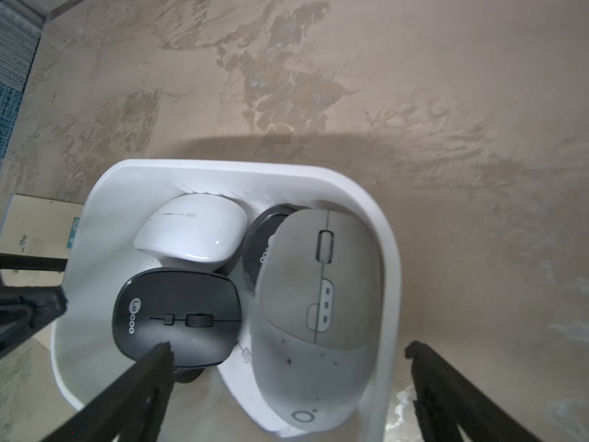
Depth of the black mouse seen at (x=175, y=314) from the viewer, in meters? 0.157 metres
How much farther from the camera is the point at (x=359, y=59) than the grey mouse seen at (x=317, y=305), in meters? 0.089 metres
Given 0.24 metres, is the white mouse seen at (x=190, y=229) nearer the camera than that? yes
Depth estimate for the point at (x=569, y=175), please. Use meters. 0.140 metres
Estimate depth: the point at (x=174, y=276). Use meters. 0.167 metres
How much distance lies between the black mouse seen at (x=175, y=314) and the grey mouse seen at (x=317, y=305), point to point, in meters? 0.097 metres
Give me the range from the camera to the point at (x=320, y=108). Use meters. 0.212 metres
What depth does the camera see the point at (x=130, y=173) at, in meters? 0.195 metres
